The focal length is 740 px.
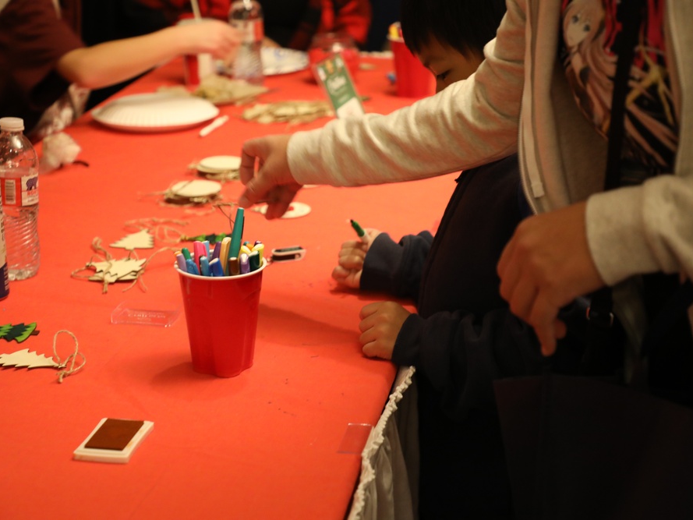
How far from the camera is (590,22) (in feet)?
2.21

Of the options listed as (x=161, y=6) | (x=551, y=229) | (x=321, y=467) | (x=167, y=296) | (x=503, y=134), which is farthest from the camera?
(x=161, y=6)

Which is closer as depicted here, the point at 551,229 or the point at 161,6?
the point at 551,229

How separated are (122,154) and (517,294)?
4.25 feet

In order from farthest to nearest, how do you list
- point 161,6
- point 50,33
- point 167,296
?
point 161,6, point 50,33, point 167,296

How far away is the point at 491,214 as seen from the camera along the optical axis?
981mm

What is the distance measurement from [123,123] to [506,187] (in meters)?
1.19

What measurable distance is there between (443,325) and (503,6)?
49 centimetres

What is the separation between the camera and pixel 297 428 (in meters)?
0.80

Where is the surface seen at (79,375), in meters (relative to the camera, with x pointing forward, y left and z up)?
(0.88, 0.32, -0.14)

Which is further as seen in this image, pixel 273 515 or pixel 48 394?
pixel 48 394

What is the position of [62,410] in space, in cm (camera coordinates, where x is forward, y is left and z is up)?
(81, 31, -17)

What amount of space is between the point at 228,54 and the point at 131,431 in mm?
1690

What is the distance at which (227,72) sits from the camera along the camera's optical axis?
2.42 meters

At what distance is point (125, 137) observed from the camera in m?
1.84

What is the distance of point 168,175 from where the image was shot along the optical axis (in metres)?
1.60

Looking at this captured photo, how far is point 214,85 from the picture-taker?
2196 mm

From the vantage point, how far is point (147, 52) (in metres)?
2.07

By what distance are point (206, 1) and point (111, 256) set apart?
6.73 feet

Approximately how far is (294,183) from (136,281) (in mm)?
286

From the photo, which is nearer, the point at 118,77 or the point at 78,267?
the point at 78,267

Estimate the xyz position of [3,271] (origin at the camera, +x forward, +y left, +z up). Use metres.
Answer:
(1.03, 0.48, -0.02)

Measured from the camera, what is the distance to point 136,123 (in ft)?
6.08
